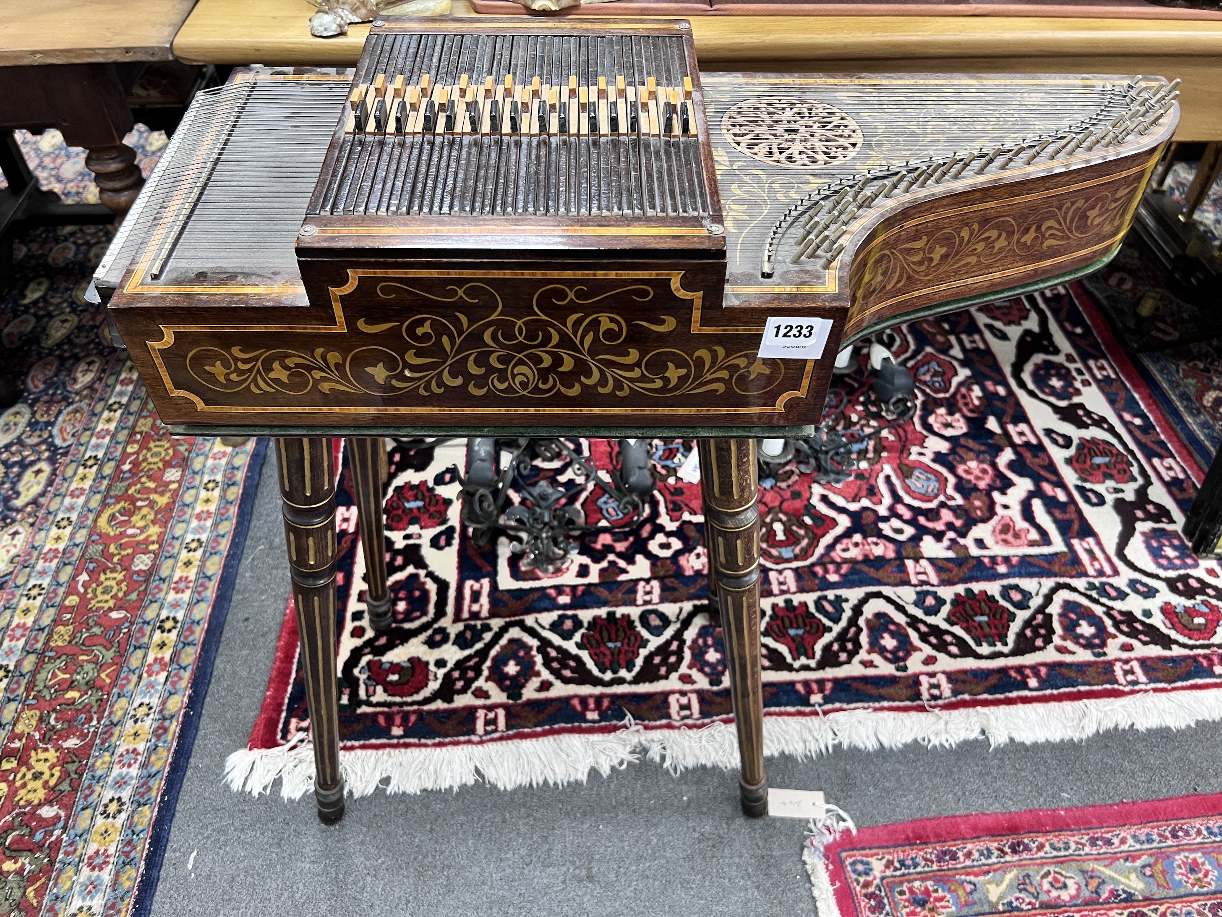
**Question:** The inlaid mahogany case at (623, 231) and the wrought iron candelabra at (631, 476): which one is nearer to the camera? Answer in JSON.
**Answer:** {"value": "inlaid mahogany case"}

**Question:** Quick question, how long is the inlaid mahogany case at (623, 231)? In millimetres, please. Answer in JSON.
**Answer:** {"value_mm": 754}

